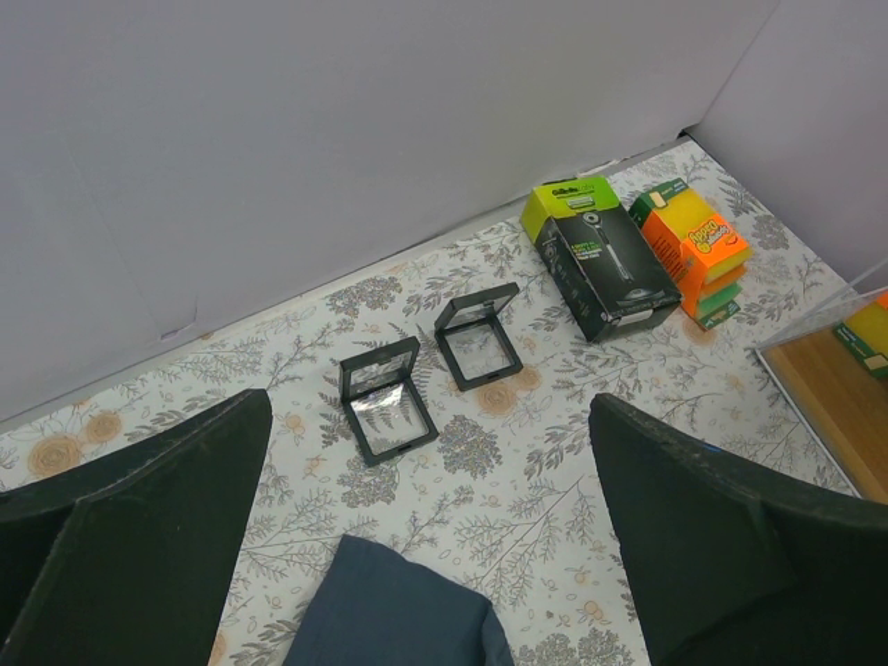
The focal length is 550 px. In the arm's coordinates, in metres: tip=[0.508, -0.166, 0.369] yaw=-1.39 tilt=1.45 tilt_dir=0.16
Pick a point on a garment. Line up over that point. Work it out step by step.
Garment: at (380, 611)
Spot straight below the gripper: (368, 578)
Error right in the picture ≈ 0.012 m
Error up in the picture ≈ -0.020 m
Picture right, in the arm's axes = (cos(yaw), sin(yaw)) = (cos(-1.39), sin(-1.39)) = (0.180, -0.984)
Picture up, in the arm's axes = (-sin(yaw), cos(yaw)) = (0.984, 0.180)
Move = error right × picture right + error up × picture up = 0.012 × (0.180, -0.984) + (-0.020) × (0.984, 0.180) = (-0.018, -0.015) m
Goal = tip + move = (0.508, -0.166) + (-0.018, -0.015) = (0.490, -0.181) m
Distance to move = √((-0.018)² + (-0.015)²) = 0.023 m
Lined up to begin with (within 0.02 m)? 0.023 ≥ 0.02, so no
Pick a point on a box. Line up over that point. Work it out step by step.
Box: at (618, 292)
Spot straight below the gripper: (368, 578)
Error right in the picture ≈ 0.202 m
Error up in the picture ≈ 0.232 m
Picture right, in the arm's axes = (cos(yaw), sin(yaw)) = (cos(-1.39), sin(-1.39)) = (0.180, -0.984)
Picture up, in the arm's axes = (-sin(yaw), cos(yaw)) = (0.984, 0.180)
Move = error right × picture right + error up × picture up = 0.202 × (0.180, -0.984) + 0.232 × (0.984, 0.180) = (0.265, -0.157) m
Goal = tip + move = (0.508, -0.166) + (0.265, -0.157) = (0.773, -0.323) m
Distance to move = √(0.265² + (-0.157)²) = 0.308 m
Lined up to begin with (within 0.02 m)? 0.308 ≥ 0.02, so no
